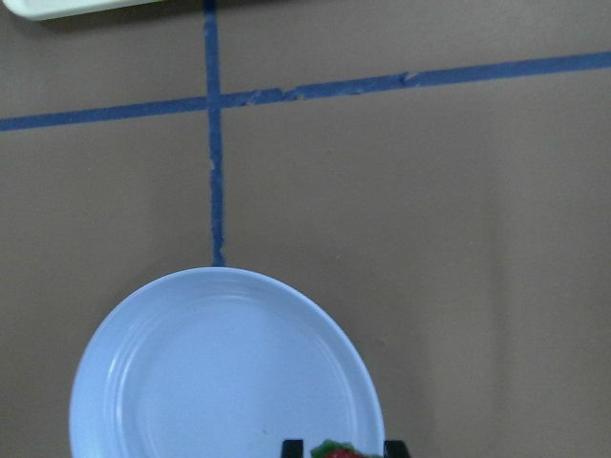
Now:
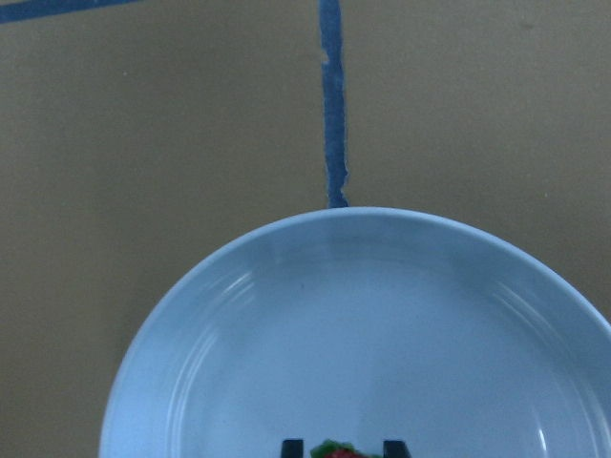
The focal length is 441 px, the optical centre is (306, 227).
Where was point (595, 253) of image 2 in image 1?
[363, 292]
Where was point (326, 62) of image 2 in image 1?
[213, 168]
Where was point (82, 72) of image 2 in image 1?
[62, 166]
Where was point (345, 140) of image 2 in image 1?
[223, 218]
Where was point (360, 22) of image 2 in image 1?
[233, 144]
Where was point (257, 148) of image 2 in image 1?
[170, 221]
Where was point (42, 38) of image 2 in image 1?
[35, 142]
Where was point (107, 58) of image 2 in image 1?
[78, 158]
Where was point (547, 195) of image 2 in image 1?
[338, 256]
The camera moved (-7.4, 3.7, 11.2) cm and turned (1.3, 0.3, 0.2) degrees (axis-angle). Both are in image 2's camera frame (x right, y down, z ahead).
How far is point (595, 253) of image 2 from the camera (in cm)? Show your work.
Match in image 1: (363, 292)
Lens distortion: small
Without the rotation = (363, 292) rotated by (-1.3, -0.3, -0.2) degrees = (361, 302)
Disparity in x = 361 - 595 = -234 px
Pixels from centre = 361 - 306 = 55 px
Depth = (focal length * move right - pixels from centre * move ahead) / disparity = (441 * (-7.4) - 55 * 11.2) / (-234) = (-3263.4 - 616) / (-234) = -3879.4 / (-234) = 16.6 cm
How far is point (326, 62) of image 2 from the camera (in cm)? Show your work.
Match in image 1: (213, 168)
Lens distortion: small
Without the rotation = (213, 168) rotated by (-1.3, -0.3, -0.2) degrees = (211, 178)
Disparity in y = 178 - 62 = 116 px
Pixels from centre = 178 - 227 = -49 px
Depth = (focal length * move down - pixels from centre * move ahead) / disparity = (441 * 3.7 - (-49) * 11.2) / 116 = (1631.7 - (-548.8)) / 116 = 2180.5 / 116 = 18.8 cm
